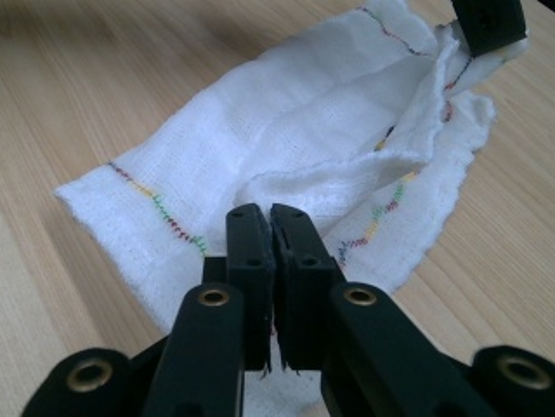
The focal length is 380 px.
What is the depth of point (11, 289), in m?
0.148
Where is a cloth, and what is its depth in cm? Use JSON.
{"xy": [283, 112], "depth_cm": 21.4}
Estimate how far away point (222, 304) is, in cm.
6.8
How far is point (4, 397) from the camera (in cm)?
12.9
